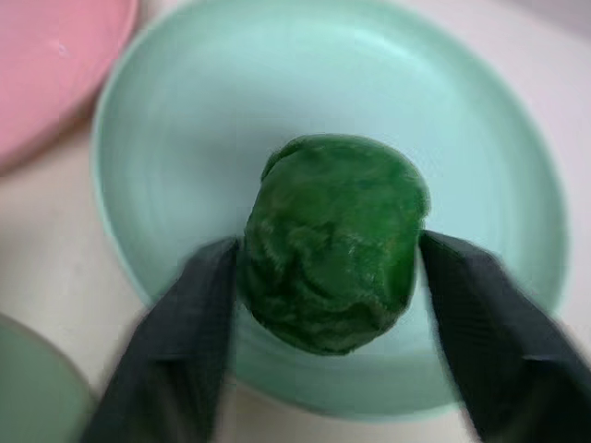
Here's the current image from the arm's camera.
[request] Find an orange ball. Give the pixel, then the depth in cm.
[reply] I don't see the orange ball anywhere in the frame.
